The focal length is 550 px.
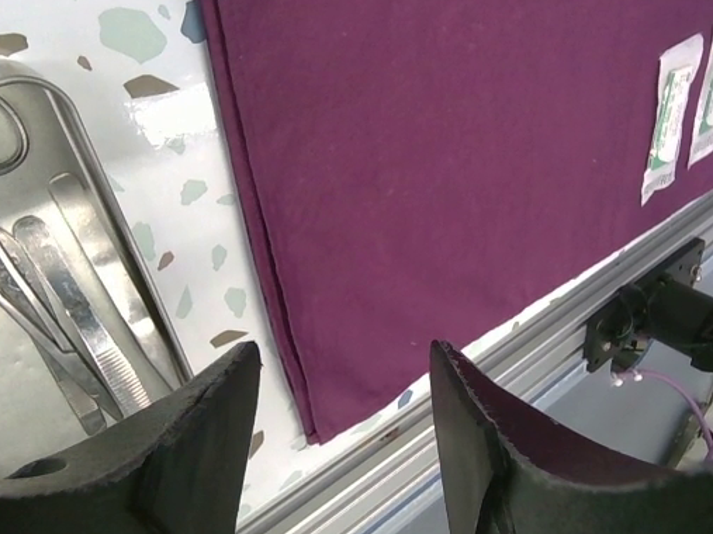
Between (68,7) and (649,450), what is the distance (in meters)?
0.924

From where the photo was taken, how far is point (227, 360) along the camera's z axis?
12.9cm

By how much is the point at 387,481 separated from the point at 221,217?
0.849 feet

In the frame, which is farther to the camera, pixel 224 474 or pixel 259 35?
pixel 259 35

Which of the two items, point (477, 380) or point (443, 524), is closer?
point (477, 380)

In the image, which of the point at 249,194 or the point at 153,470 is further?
the point at 249,194

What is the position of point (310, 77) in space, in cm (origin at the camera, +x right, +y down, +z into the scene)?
(-1.9, -7.9, 22.7)

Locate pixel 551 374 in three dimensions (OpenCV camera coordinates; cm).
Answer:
(18.1, 10.0, 50.3)

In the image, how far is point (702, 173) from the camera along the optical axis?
1.688 ft

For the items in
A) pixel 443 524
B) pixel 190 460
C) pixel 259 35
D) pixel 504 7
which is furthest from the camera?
pixel 443 524

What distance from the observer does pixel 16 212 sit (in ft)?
0.611

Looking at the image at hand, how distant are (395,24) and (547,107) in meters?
0.134

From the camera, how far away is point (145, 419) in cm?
9.4

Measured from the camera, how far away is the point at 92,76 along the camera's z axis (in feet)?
0.601

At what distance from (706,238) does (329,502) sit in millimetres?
520

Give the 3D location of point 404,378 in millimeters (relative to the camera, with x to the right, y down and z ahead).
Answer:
(31, 71, 351)

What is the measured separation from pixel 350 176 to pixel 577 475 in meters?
0.211

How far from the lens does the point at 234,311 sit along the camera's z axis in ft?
0.849

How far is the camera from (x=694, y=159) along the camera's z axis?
0.491 m

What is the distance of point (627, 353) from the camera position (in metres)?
0.579

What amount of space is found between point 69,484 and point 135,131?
0.161 m

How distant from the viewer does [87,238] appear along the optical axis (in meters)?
0.203

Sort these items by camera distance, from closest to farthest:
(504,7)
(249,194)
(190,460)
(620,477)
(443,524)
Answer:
(620,477), (190,460), (249,194), (504,7), (443,524)
